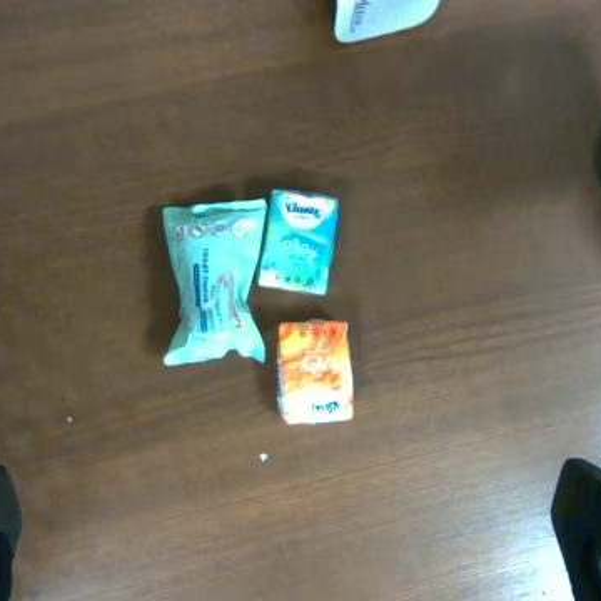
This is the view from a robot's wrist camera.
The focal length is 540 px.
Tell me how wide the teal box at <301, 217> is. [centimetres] 5.0 cm
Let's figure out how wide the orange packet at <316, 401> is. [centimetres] 5.2 cm
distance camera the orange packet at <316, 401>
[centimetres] 40.3 cm
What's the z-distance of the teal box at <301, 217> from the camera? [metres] 0.411 m
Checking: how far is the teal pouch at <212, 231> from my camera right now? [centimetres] 39.4 cm
